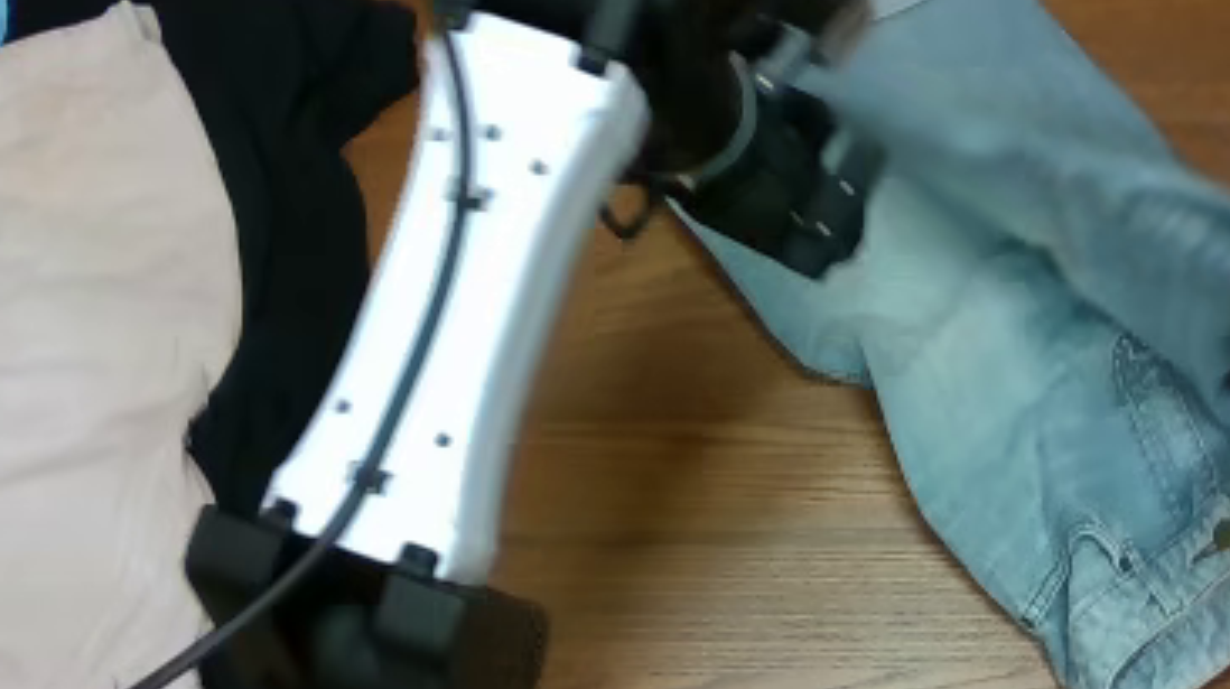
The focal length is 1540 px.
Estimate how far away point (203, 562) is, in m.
0.48
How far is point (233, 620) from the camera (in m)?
0.50
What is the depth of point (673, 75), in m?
0.55
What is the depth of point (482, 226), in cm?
48.6
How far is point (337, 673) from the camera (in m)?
0.53
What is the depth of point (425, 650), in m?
0.47
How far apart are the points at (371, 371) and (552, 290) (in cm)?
6.8
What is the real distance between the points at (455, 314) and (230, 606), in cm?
11.8
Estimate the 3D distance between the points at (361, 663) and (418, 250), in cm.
14.6
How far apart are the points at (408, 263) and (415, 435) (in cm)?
5.6
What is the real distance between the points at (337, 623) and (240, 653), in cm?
3.4
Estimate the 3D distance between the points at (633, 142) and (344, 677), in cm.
21.0
